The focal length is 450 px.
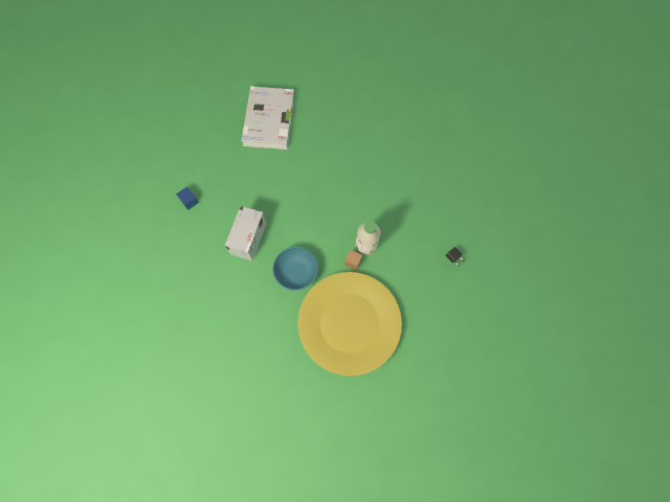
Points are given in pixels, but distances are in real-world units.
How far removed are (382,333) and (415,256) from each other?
0.751ft

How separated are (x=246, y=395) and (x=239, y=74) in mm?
960

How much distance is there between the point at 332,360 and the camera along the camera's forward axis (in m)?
1.124

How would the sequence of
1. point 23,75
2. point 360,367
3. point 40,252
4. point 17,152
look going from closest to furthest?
point 360,367
point 40,252
point 17,152
point 23,75

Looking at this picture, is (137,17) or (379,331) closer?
(379,331)

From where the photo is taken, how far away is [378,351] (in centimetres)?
113.2

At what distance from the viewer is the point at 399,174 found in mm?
1304

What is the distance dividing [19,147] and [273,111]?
75.2 centimetres

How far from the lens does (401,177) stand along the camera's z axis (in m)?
1.301

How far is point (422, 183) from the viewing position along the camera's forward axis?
1295 mm

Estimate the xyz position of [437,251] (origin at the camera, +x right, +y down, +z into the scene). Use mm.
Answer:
(279, 1, 1231)

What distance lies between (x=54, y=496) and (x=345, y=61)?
4.612 ft

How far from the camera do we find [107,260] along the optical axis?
1.214 meters

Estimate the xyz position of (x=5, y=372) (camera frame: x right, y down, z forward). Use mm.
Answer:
(-818, 303, 1120)

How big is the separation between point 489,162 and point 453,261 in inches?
13.24

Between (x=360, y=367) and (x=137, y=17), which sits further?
(x=137, y=17)

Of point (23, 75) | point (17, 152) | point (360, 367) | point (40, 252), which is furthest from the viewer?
point (23, 75)

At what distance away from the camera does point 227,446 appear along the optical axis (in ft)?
3.515

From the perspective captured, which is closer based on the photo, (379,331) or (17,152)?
(379,331)

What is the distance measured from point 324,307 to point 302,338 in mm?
98

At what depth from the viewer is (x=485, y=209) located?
1.271 meters

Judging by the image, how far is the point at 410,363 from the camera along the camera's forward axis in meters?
1.136

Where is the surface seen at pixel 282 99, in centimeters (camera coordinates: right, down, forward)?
(-15.8, -45.3, 134.9)
